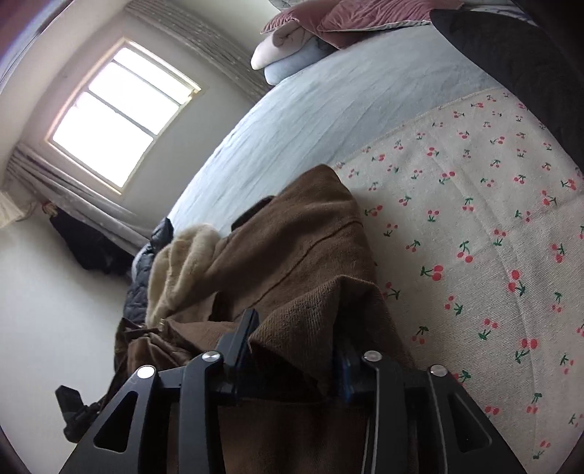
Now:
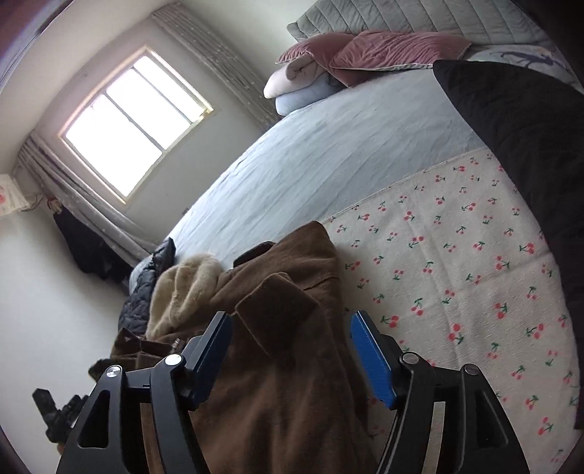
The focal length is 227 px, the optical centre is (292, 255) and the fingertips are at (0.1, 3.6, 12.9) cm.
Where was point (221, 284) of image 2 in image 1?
[217, 253]
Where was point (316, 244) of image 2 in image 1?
[327, 186]
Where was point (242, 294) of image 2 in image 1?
[241, 258]
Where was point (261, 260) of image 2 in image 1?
[261, 215]
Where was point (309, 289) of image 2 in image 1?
[327, 239]
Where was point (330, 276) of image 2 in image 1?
[351, 221]
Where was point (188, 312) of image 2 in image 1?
[183, 290]
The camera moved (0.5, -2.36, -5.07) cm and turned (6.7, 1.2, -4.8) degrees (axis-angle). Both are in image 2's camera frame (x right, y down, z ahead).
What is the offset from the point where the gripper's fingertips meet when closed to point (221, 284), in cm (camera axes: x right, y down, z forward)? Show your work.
Match in image 1: (217, 253)
Lens distortion: too large to triangulate
Estimated depth ≈ 32.7 cm
Right of the camera ≈ -10.8 cm
Down from the camera ≈ 4.4 cm
Offset = (right, down, depth) - fingertips = (-10.8, 4.4, 32.7) - (0.1, 3.6, 12.9) = (-10.9, 0.8, 19.8) cm
Between the fingers? no
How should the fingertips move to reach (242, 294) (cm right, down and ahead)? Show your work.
Match in image 1: (241, 258)
Lens distortion: too large to triangulate
Estimated depth ≈ 27.7 cm
Right of the camera ≈ -6.3 cm
Down from the camera ≈ 4.9 cm
Offset = (right, down, depth) - fingertips = (-6.3, 4.9, 27.7) - (0.1, 3.6, 12.9) = (-6.4, 1.3, 14.8) cm
Between the fingers? no
